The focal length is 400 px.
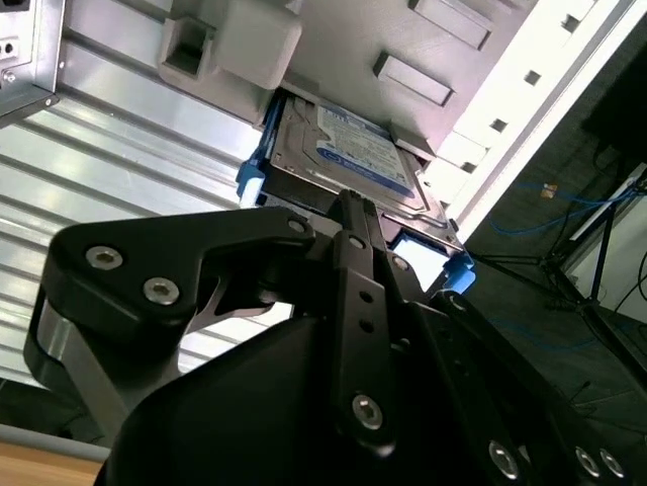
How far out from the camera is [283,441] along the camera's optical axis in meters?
0.062

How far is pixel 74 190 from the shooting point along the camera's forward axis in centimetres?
34.4

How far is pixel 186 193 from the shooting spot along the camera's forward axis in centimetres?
34.7

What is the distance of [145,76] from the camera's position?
294mm

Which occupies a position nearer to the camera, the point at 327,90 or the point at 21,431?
the point at 327,90

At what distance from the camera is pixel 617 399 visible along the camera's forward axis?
1.861 metres

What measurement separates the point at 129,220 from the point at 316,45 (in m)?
0.235

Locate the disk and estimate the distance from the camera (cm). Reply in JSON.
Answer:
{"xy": [349, 152], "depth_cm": 21.9}

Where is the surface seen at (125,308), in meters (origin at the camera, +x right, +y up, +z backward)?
(-0.034, -0.012, -0.068)

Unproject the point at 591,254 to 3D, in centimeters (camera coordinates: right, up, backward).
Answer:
(83.1, -4.3, -122.2)

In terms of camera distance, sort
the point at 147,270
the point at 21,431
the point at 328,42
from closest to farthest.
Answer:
the point at 147,270, the point at 328,42, the point at 21,431

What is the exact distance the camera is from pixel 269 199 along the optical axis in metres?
0.184

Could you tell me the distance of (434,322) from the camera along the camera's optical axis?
9.6 centimetres

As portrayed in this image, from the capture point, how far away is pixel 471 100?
30.0 centimetres

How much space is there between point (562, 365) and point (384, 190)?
1.925m

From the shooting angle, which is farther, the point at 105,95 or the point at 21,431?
the point at 21,431

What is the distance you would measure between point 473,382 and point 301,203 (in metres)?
0.121

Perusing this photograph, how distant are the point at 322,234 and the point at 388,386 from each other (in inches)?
2.55
